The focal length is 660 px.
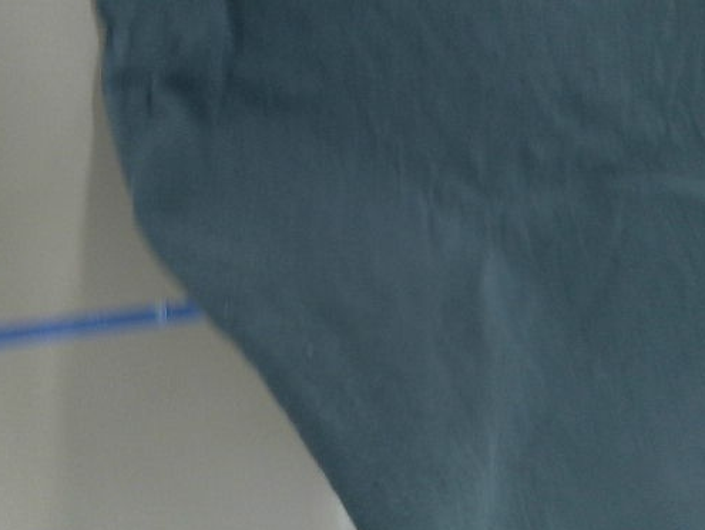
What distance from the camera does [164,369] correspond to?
35.5 centimetres

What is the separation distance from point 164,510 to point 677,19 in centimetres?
47.2

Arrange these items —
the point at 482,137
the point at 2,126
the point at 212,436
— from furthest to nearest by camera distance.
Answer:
the point at 482,137
the point at 212,436
the point at 2,126

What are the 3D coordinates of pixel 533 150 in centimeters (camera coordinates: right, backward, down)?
(11.7, -42.8, -7.4)

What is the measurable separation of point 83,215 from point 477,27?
262 mm

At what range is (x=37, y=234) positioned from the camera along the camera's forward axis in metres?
0.34

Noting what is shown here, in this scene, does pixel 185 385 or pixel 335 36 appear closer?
pixel 185 385

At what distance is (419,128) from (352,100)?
0.146 feet

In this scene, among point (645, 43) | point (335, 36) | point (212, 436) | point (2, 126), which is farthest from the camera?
point (645, 43)

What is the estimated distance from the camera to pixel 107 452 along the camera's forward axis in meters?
0.35

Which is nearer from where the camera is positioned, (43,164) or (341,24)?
(43,164)

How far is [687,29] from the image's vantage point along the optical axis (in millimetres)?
478

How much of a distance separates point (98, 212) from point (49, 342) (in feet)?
0.23

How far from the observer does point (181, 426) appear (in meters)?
0.36

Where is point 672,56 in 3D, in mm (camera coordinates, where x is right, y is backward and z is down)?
(228, -470, -149)

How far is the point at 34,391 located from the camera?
13.38 inches

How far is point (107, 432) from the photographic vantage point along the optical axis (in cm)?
35.0

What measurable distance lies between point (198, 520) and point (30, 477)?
9.0 cm

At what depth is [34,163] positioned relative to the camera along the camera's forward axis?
0.34 m

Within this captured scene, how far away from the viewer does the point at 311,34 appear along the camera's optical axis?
0.38 meters

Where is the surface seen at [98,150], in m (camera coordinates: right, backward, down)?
(-0.130, -0.339, -0.059)

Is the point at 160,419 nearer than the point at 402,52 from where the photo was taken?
Yes

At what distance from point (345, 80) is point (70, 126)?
0.15m
